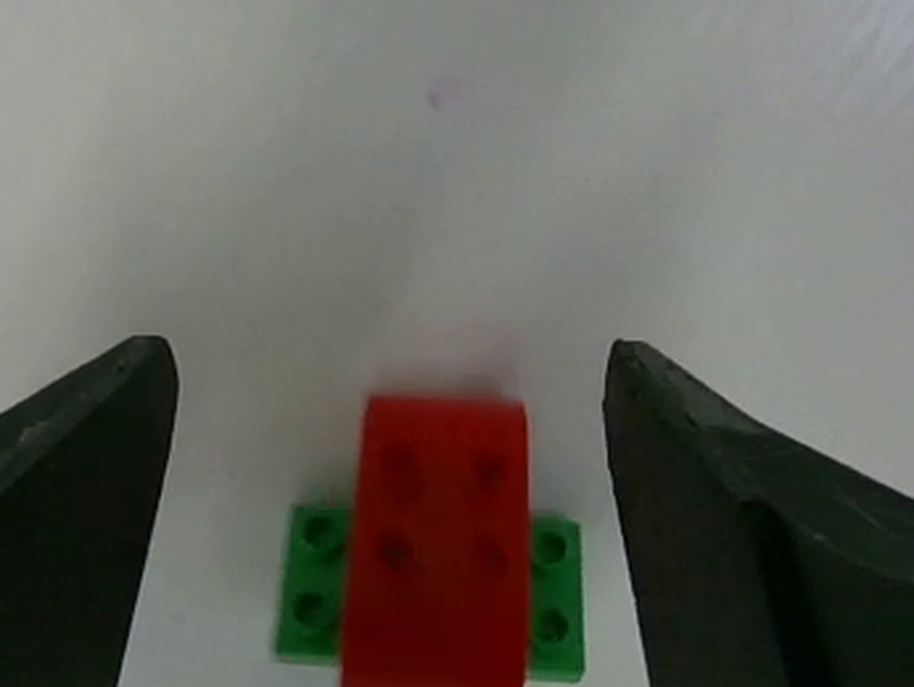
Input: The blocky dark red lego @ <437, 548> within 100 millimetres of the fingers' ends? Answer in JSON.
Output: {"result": true}
